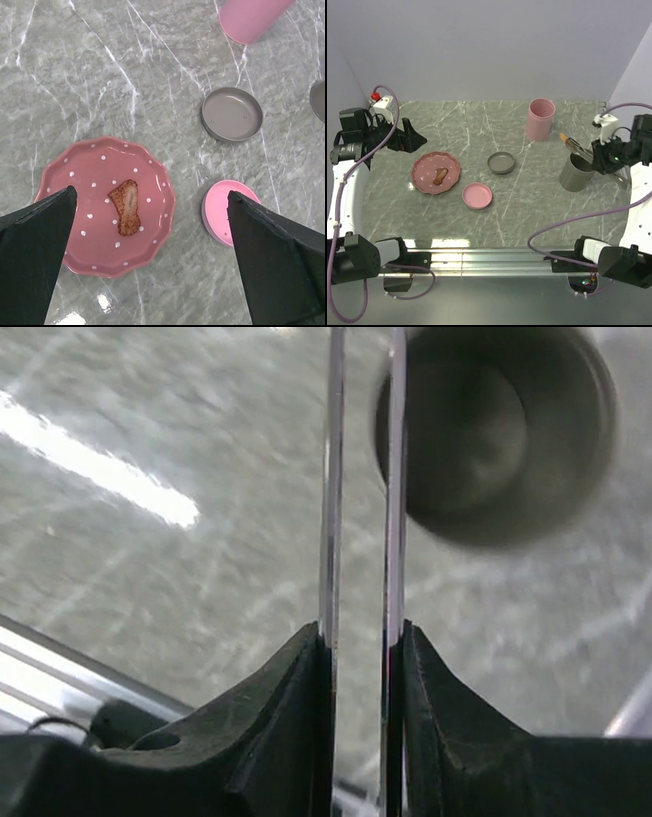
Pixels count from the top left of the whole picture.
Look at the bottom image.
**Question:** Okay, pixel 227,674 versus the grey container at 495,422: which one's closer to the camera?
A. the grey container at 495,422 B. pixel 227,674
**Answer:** A.

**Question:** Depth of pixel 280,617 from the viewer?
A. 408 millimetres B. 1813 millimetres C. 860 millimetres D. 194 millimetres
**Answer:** A.

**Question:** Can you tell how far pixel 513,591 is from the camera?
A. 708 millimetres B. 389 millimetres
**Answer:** B.

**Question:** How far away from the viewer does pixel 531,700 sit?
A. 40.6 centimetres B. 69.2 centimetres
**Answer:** A.

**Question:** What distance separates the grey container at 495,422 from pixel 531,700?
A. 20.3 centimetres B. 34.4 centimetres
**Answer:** A.

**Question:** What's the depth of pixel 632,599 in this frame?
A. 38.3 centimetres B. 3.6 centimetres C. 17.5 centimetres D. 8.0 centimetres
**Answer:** A.

